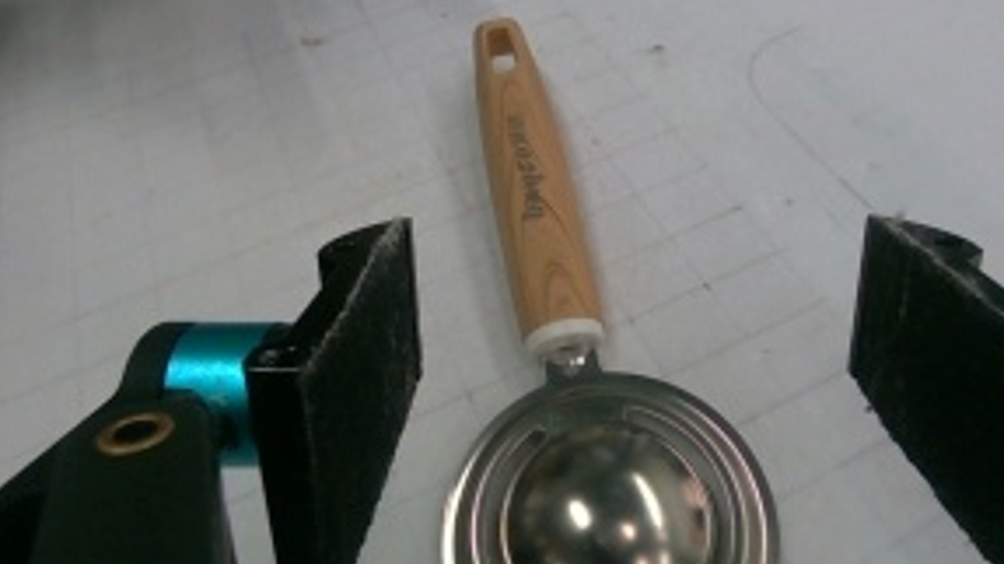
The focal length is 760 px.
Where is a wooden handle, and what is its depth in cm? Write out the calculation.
Pixel: (540, 229)
Edges: (491, 195), (566, 179)
Size in pixels = √((566 - 491)² + (195 - 179)²) = 77 px
True size ≈ 2.2 cm
Depth = focal length × true size / size in pixels = 760 × 2.2 / 77 = 21.7 cm
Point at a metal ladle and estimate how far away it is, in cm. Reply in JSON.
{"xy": [606, 534], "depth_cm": 16.3}
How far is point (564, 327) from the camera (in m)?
0.187
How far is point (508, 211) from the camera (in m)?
0.209
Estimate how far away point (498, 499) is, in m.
0.170
